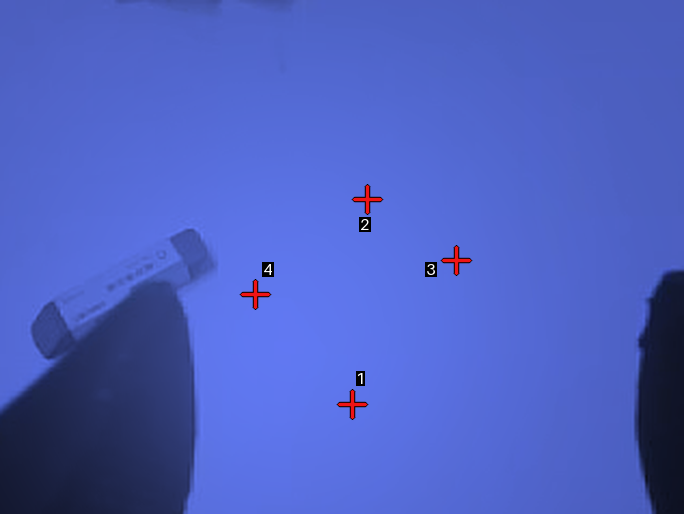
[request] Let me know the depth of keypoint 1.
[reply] approx. 360 mm
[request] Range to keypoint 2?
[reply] approx. 401 mm
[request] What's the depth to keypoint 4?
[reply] approx. 383 mm
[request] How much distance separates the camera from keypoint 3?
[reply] approx. 384 mm
